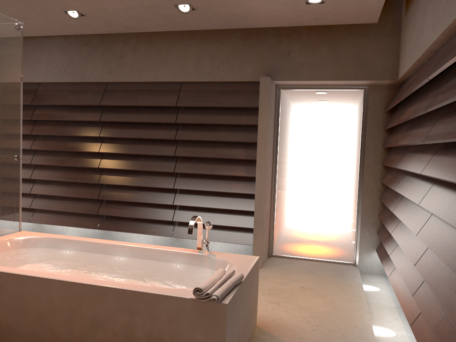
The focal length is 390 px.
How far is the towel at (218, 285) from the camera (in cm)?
210.5
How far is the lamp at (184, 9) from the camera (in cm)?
354.9
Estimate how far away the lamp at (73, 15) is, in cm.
383.7
